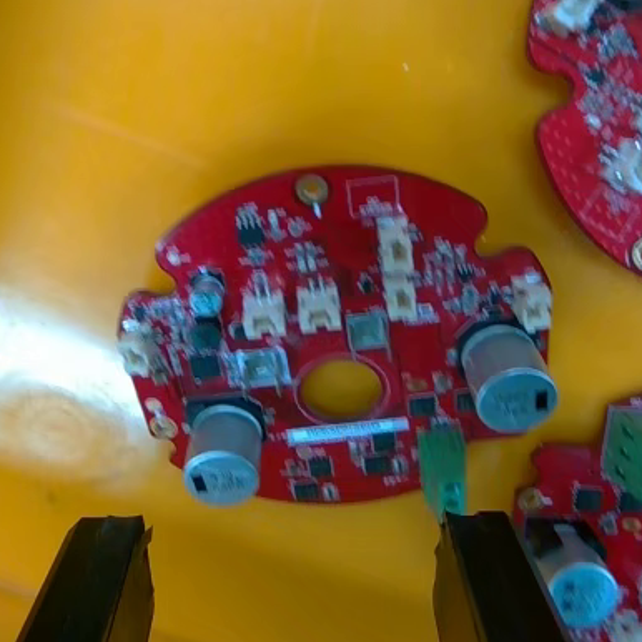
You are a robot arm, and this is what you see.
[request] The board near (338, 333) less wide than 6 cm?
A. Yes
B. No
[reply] B
